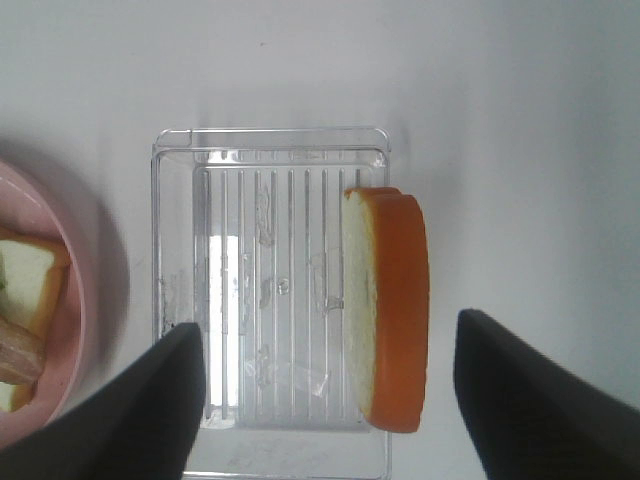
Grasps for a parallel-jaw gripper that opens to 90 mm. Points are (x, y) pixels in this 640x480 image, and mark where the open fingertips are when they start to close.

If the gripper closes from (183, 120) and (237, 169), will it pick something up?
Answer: Yes

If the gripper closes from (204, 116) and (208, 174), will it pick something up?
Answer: Yes

